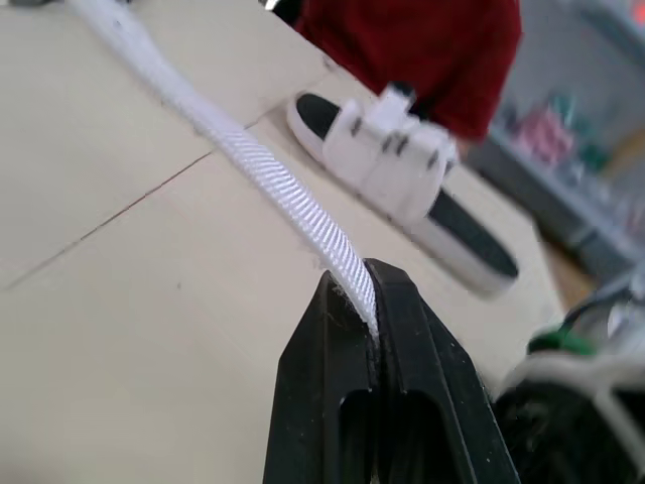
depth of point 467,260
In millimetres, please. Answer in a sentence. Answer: The distance between the lens and point 467,260 is 340 mm.
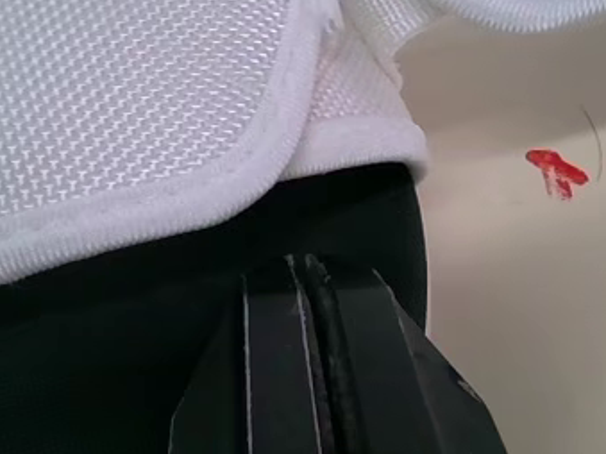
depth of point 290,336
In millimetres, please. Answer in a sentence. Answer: The distance between the lens and point 290,336 is 70 mm.
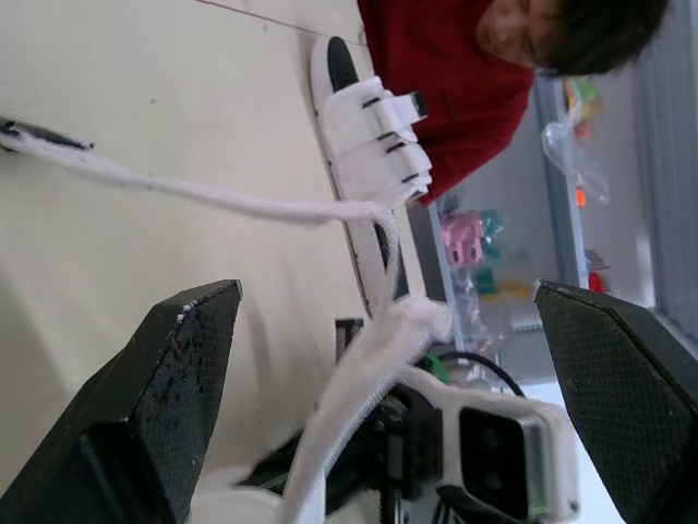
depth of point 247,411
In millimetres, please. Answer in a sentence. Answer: The distance between the lens and point 247,411 is 191 mm.
